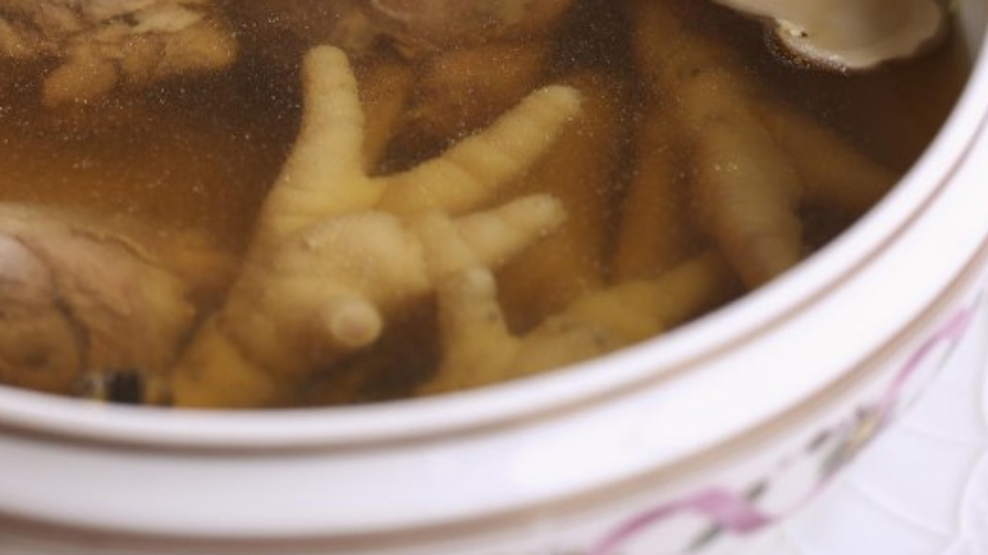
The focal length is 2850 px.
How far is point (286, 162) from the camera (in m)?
0.39
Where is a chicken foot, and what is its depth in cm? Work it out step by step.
Location: (362, 241)
Edge pixels: (170, 386), (567, 87)
Span in pixels = sqrt((567 - 170)^2 + (386 - 87)^2) = 497 px
True span: about 6.5 cm
Distance from the camera = focal length * true span / span in pixels = 2850 * 6.5 / 497 = 37.3 cm
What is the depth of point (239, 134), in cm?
39.4
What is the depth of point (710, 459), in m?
0.32
